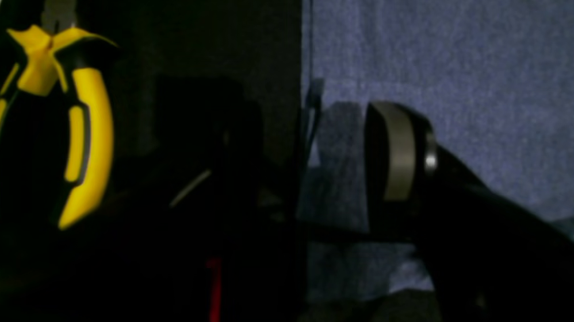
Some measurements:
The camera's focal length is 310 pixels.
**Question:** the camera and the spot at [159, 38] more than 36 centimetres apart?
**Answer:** Nope.

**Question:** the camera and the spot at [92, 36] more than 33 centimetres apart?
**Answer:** Nope.

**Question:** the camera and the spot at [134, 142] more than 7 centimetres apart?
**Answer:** Yep.

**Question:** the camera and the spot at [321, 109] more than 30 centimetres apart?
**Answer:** Nope.

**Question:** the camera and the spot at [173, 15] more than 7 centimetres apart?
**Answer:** Yep.

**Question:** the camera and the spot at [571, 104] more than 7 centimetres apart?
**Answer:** Yep.

